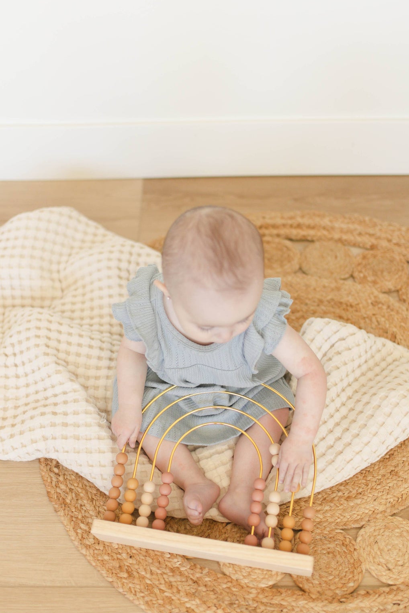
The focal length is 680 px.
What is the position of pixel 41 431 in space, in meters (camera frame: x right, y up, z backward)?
(-0.27, -0.20, -1.10)

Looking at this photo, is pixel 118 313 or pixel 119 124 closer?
pixel 118 313

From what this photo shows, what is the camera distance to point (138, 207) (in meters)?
1.61

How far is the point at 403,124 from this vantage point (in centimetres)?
156

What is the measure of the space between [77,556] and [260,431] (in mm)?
342

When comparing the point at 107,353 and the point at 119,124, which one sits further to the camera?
the point at 119,124

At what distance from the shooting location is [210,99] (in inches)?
60.6

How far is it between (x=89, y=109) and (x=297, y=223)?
1.79ft

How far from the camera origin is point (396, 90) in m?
1.51

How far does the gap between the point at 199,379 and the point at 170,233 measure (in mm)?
299

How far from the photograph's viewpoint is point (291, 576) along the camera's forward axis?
3.26ft

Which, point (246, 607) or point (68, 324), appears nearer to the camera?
point (246, 607)

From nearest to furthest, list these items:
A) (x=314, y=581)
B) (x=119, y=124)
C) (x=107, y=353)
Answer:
(x=314, y=581) < (x=107, y=353) < (x=119, y=124)

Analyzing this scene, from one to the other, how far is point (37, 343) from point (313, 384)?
0.50 m

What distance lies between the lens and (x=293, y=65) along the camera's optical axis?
147 centimetres

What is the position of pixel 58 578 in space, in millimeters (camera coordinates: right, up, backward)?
(-216, -404, -999)

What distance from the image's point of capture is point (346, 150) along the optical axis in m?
1.62

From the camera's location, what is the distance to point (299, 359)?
1023 millimetres

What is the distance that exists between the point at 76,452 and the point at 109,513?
131 millimetres

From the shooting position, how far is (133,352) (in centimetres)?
108

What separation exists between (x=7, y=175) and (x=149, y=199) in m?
0.37

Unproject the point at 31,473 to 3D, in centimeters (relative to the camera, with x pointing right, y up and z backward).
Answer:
(-29, -28, -113)

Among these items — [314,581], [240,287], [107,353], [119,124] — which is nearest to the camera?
[240,287]
